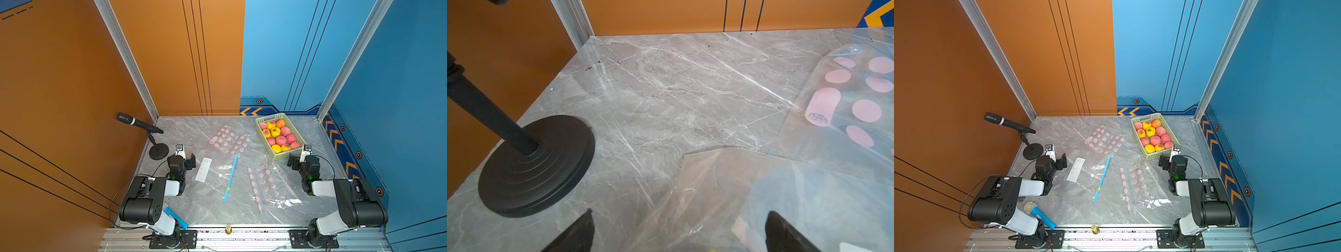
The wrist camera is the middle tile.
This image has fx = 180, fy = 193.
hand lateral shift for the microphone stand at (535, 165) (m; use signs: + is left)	0.152
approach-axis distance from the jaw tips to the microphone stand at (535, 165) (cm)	8.2
